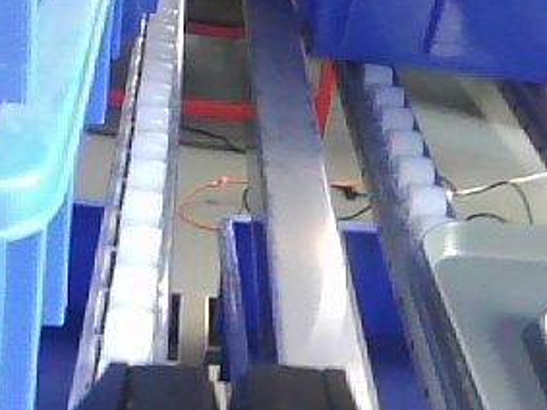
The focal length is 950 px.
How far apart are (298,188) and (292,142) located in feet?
0.190

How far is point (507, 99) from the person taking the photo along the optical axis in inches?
30.69

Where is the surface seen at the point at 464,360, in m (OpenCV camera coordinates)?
(0.085, 0.069, 0.435)

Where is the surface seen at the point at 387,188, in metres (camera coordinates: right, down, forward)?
(0.068, -0.010, 0.582)

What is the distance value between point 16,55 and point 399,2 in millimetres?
481

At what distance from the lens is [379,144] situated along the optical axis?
2.090 feet

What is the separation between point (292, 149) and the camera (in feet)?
1.924

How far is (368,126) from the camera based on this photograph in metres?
0.672

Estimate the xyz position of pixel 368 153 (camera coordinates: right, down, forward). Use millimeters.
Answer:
(62, -34, 644)

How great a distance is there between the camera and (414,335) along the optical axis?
47.0 centimetres

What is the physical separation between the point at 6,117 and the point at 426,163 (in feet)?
1.318

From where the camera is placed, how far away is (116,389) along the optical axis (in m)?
0.108

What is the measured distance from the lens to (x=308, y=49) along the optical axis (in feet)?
2.436

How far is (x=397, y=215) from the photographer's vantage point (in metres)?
0.553

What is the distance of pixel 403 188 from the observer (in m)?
0.572
